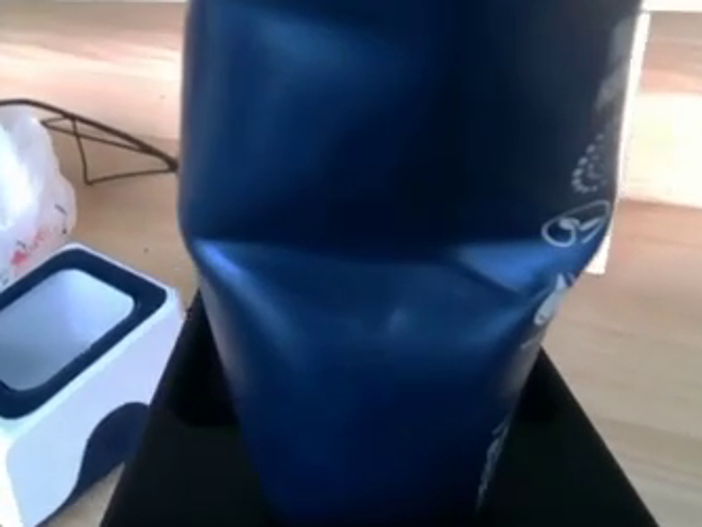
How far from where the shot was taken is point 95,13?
1.976 ft

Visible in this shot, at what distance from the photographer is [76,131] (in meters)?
0.658

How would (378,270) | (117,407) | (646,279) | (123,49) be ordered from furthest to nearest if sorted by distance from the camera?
(123,49), (646,279), (117,407), (378,270)

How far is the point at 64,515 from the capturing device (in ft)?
0.973

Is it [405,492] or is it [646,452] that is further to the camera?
[646,452]

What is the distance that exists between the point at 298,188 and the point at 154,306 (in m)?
0.280

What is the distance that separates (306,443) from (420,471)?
0.011 meters

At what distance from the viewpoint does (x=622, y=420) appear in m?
0.340

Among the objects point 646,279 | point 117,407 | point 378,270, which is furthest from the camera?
point 646,279

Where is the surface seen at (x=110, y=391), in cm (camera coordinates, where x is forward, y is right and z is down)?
(29.5, -10.4, 5.5)

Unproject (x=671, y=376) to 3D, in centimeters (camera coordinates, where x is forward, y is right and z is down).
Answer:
(36.6, 16.0, 5.6)

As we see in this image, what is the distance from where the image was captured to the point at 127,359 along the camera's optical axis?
29.8 cm

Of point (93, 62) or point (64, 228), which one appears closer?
point (64, 228)

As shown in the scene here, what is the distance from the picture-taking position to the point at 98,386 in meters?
0.289

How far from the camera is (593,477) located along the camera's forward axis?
7.6cm

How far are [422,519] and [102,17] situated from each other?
631 mm

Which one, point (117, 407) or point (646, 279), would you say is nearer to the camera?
point (117, 407)

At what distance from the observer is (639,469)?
1.037ft

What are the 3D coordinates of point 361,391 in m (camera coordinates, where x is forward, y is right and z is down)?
(0.060, 0.001, 0.011)

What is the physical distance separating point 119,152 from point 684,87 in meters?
0.477

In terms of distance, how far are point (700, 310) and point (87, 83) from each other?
55.1cm

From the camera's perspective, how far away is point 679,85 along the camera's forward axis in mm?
449
